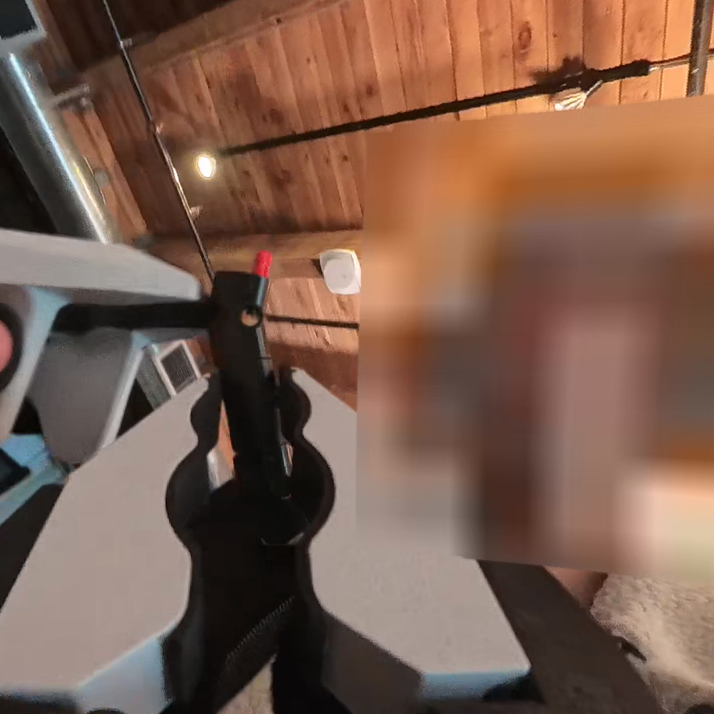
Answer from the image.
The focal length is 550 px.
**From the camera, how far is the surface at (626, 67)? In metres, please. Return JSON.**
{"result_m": 2.370}

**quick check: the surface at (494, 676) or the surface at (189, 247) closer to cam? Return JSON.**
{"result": "surface at (494, 676)"}

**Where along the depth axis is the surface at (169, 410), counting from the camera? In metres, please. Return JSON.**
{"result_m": 0.108}

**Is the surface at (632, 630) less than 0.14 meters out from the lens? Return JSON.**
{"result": false}

